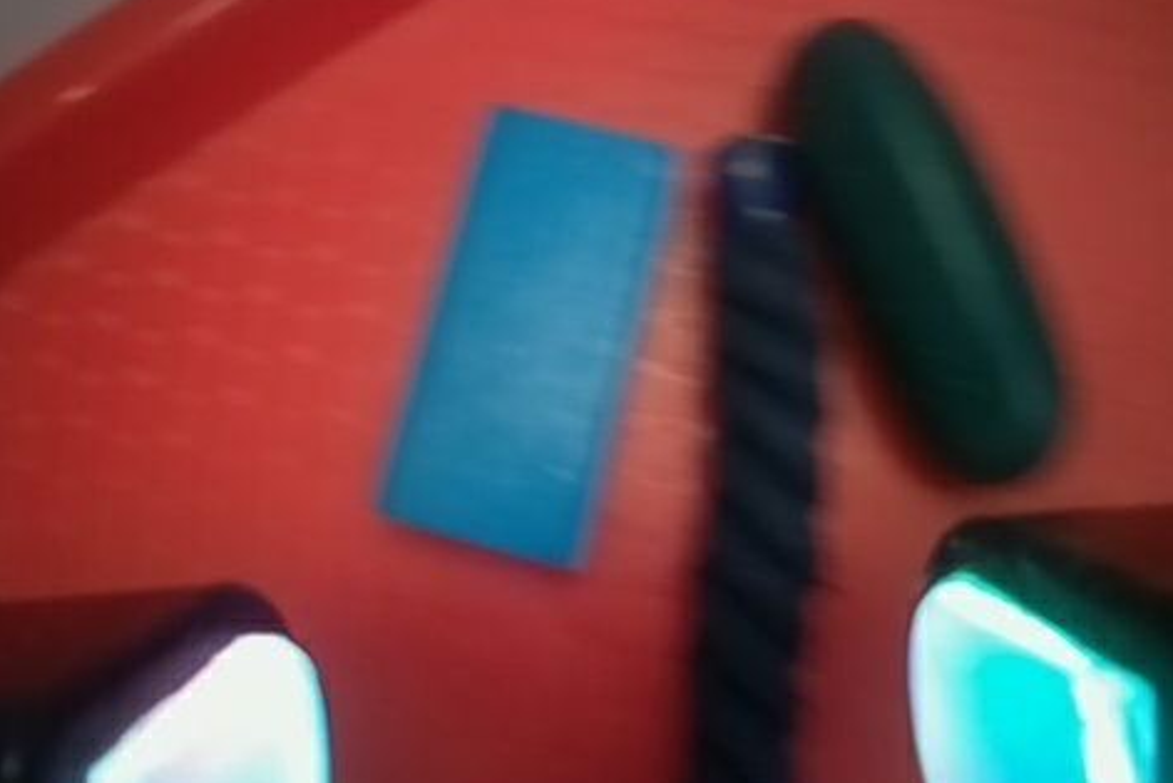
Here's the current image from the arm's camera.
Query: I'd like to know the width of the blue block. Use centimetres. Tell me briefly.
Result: Approximately 2.9 cm.
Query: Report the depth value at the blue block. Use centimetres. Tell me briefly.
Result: Maybe 11.5 cm.
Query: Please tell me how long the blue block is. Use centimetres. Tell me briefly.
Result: Somewhere around 6.1 cm.
